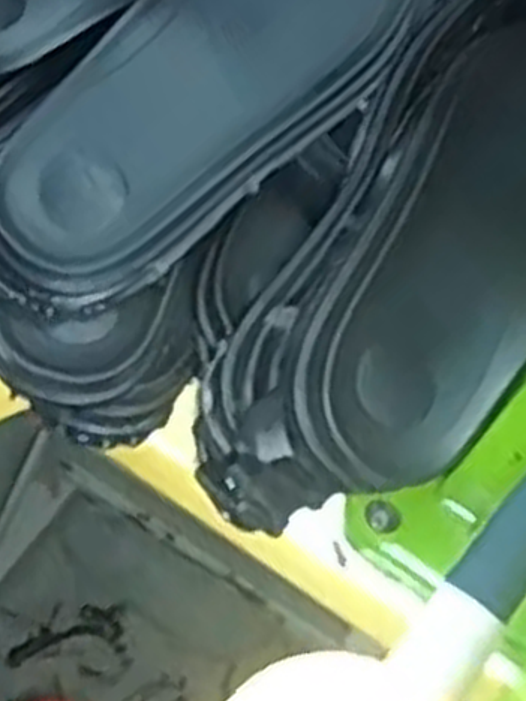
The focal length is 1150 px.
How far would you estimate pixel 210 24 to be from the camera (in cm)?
45.8

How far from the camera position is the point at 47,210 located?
1.428ft

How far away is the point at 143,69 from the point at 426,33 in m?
0.126

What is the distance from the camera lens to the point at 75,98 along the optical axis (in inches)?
17.50

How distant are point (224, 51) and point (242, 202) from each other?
2.41 inches

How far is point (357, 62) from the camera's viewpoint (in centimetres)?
46.9

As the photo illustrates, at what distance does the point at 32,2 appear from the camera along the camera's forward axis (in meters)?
0.470

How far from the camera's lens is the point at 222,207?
45.6cm

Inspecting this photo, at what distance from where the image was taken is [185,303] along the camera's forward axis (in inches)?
18.24

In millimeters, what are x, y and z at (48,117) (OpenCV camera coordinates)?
(-84, -92, 442)

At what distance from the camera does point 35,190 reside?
1.433ft

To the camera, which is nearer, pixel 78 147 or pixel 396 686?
pixel 396 686

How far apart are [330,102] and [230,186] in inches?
2.21

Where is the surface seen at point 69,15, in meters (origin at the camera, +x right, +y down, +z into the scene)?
(-0.082, -0.144, 0.480)

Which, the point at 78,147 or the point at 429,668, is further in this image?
the point at 78,147

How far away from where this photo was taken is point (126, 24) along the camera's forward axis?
0.449 m

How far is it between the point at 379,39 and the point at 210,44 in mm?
72

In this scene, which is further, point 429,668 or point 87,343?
point 87,343

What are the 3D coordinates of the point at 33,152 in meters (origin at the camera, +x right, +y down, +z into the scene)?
(-0.089, -0.077, 0.438)

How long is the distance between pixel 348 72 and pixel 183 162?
3.25 inches

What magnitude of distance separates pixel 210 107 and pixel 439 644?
34.5cm
